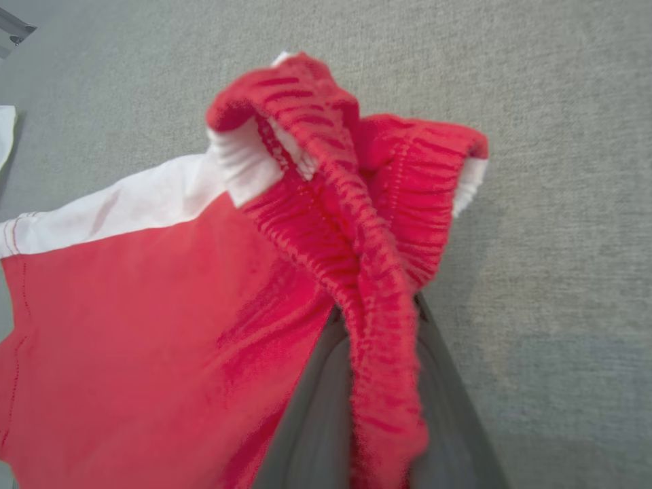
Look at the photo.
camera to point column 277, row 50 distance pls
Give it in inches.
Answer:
7.0 in
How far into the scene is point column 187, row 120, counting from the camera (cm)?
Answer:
20.3 cm
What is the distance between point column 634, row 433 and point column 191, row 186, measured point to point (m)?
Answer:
0.201 m
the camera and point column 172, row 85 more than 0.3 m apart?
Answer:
no
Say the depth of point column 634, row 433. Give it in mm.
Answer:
86 mm
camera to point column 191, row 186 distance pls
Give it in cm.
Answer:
17.7 cm
